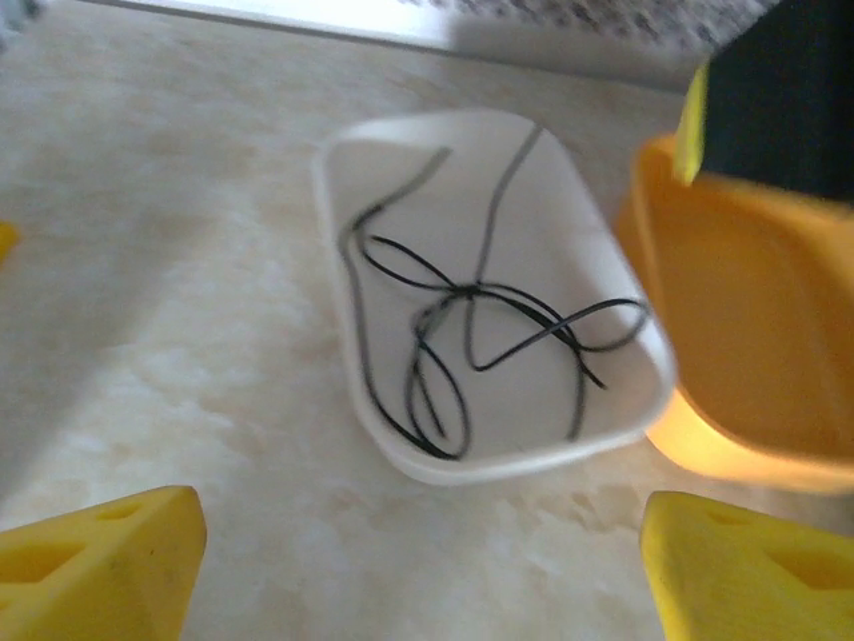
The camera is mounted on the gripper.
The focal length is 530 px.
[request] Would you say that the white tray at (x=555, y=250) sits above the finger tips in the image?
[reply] yes
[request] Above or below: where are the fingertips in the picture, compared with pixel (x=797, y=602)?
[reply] above
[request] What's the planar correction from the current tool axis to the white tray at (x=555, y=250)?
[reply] 0.091 m right, 0.040 m down
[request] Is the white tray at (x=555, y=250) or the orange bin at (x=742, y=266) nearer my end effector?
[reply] the white tray
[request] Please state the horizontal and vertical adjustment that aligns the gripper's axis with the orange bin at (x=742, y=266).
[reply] 0.244 m right, 0.062 m down
